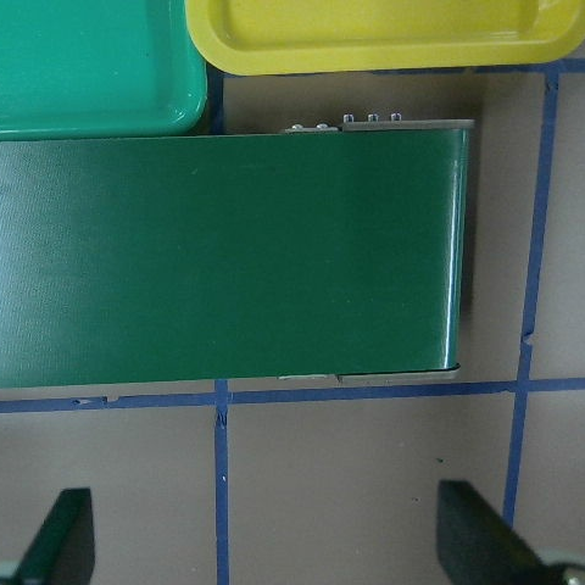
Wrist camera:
Based on this wrist cam shot, is the glossy dark-green conveyor belt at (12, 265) left of where the TCP is now? Reply YES or NO.
Answer: YES
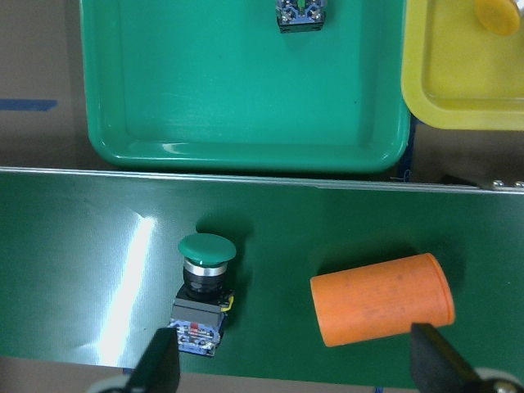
Based on this wrist cam shot, is the domed green cap left of where the TCP is now? Reply YES or NO.
Answer: YES
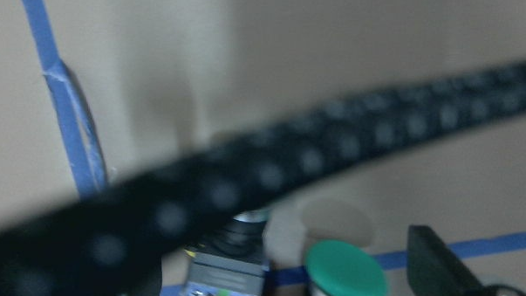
Based on this wrist cam shot, is the domed green cap left of where the TCP is now? Reply YES or NO.
Answer: NO
